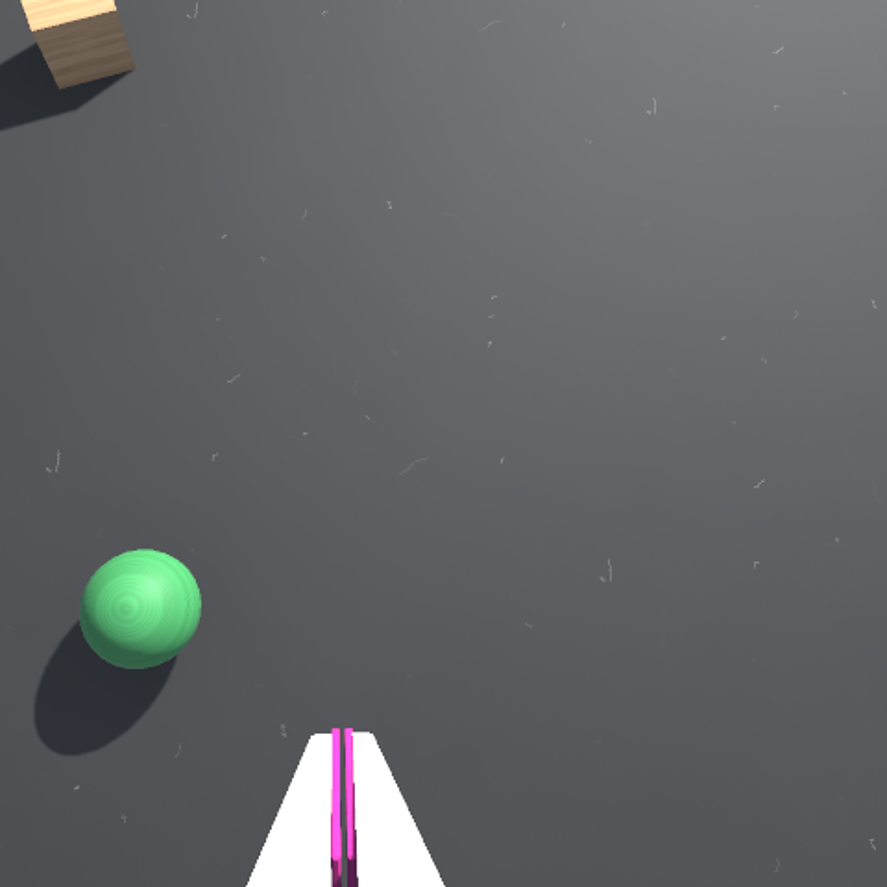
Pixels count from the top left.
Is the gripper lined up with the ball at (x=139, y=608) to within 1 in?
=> no
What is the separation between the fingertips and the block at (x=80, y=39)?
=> 12 in
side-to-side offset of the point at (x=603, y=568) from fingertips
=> right 4 in
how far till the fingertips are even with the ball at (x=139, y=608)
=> 4 in
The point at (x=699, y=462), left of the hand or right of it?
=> right
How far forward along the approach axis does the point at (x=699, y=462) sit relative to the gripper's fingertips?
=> 7 in
